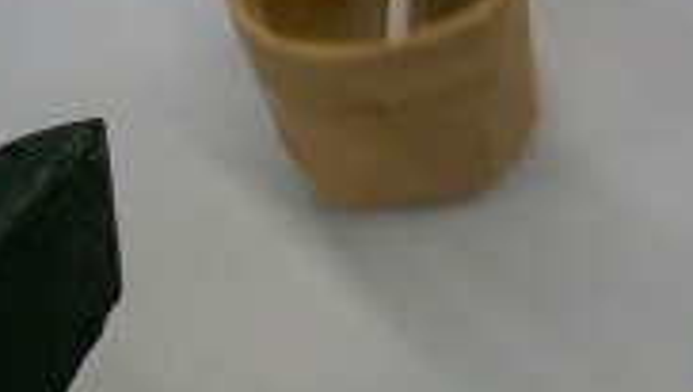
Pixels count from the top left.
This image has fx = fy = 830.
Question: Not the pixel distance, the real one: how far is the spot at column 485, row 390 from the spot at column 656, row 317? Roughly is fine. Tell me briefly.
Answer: It comes to 0.05 m.

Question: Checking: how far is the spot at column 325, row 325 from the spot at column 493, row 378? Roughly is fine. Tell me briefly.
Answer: Just about 0.04 m.

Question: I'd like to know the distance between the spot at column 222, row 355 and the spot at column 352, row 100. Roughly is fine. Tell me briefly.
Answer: Looks like 0.08 m.

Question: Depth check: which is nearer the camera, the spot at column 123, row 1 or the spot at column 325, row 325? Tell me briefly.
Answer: It's the spot at column 325, row 325.

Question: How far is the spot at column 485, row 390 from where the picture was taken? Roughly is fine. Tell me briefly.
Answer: 0.20 m or so.

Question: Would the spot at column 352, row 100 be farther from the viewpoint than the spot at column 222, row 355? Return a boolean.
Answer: False

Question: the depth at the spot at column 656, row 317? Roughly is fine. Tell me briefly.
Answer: It's roughly 0.20 m from the lens.

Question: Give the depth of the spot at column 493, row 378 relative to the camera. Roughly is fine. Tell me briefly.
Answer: It's about 0.20 m away.

